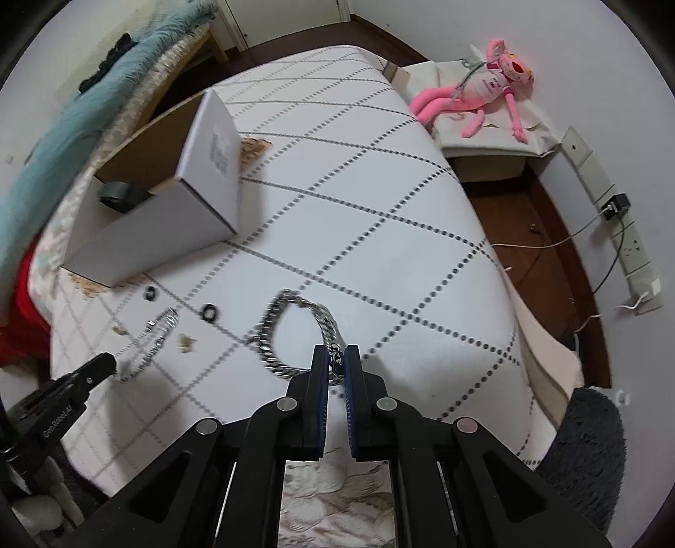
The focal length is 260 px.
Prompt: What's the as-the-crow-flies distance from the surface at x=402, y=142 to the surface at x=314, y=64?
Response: about 211 mm

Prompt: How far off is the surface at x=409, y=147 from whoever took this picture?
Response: about 178 mm

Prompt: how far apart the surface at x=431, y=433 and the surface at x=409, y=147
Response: about 192 mm

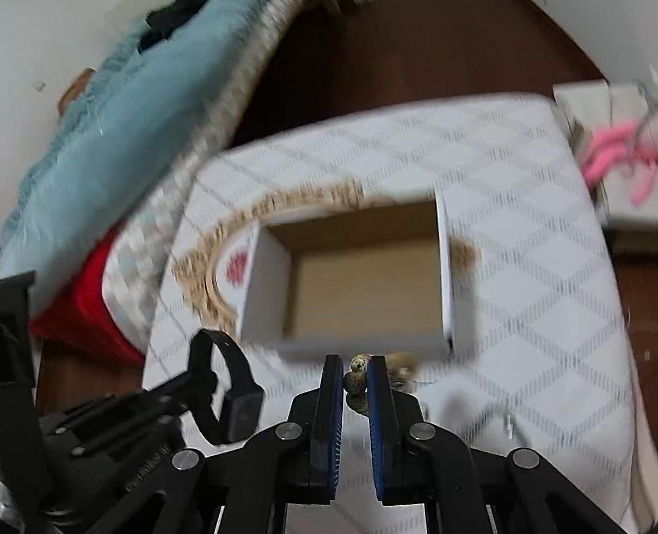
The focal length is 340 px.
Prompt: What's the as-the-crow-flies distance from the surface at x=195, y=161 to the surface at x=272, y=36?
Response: about 599 mm

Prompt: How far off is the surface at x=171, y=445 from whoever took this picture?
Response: about 127 mm

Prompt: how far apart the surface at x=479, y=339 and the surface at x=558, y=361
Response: about 76 mm

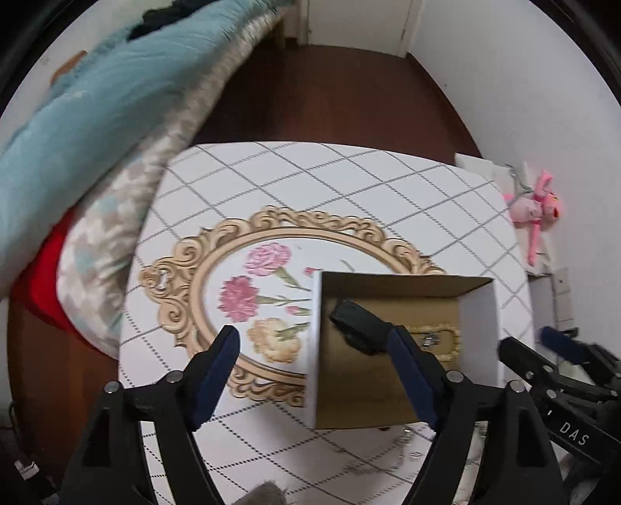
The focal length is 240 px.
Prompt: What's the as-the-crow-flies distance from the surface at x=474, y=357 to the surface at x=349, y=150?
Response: about 306 mm

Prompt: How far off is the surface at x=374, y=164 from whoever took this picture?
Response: about 303 mm

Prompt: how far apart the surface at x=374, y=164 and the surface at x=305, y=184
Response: about 104 mm

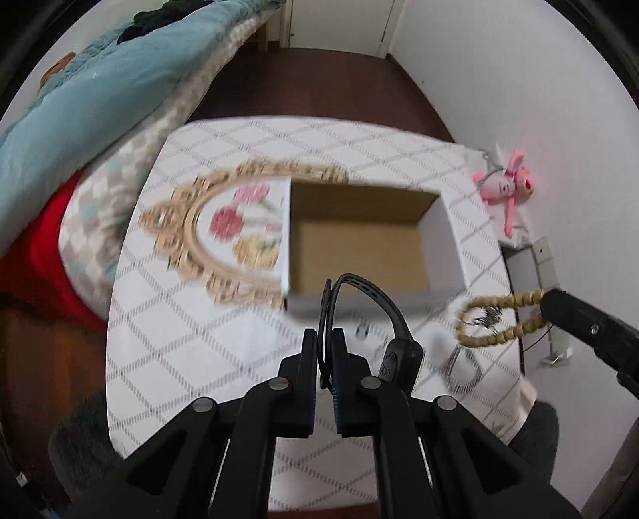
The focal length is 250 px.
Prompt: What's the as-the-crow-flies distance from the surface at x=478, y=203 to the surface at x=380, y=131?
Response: about 217 mm

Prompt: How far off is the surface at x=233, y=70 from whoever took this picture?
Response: about 1169 mm

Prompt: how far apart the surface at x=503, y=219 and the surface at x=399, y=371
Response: about 868 mm

